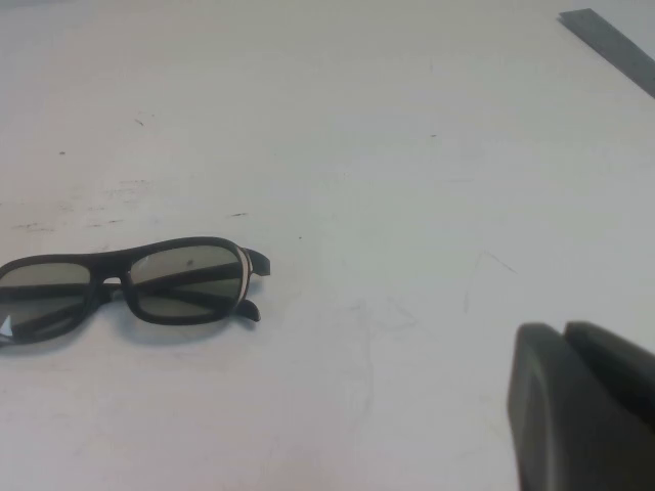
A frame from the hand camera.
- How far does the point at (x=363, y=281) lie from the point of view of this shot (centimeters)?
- Maybe 34.3 centimeters.
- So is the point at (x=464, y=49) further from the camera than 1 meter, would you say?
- No
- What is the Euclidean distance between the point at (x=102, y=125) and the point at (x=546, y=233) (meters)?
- About 0.353 meters apart.
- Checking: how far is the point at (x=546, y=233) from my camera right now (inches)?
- Close to 14.1 inches.
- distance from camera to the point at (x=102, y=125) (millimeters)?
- Roughly 505 millimeters.
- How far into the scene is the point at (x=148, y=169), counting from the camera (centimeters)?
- 44.9 centimeters.
